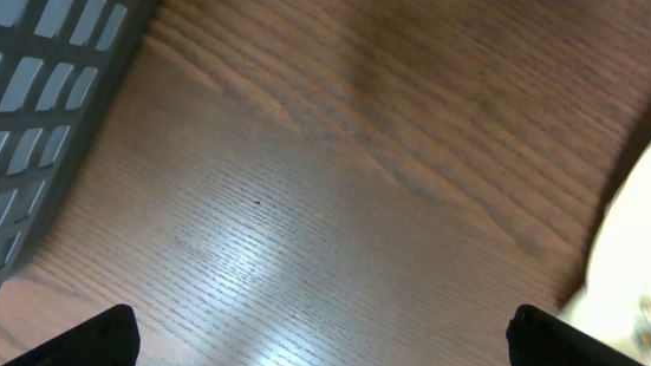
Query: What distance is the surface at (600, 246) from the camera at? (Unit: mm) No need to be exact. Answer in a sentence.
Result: The surface at (600, 246) has a depth from the camera of 229 mm.
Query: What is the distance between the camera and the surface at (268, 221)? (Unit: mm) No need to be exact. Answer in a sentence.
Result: The camera is separated from the surface at (268, 221) by 263 mm.
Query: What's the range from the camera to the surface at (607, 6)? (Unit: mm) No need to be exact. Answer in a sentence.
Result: Relative to the camera, the surface at (607, 6) sits at a depth of 236 mm.
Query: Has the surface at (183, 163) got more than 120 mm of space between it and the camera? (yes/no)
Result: yes
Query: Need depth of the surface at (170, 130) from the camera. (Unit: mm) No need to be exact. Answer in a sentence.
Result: The estimated depth of the surface at (170, 130) from the camera is 258 mm.
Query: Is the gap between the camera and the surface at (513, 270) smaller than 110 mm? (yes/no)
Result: no
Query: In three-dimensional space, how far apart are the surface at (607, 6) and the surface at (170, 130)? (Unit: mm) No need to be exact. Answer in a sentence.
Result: Measured in 3D, the distance from the surface at (607, 6) to the surface at (170, 130) is 286 mm.
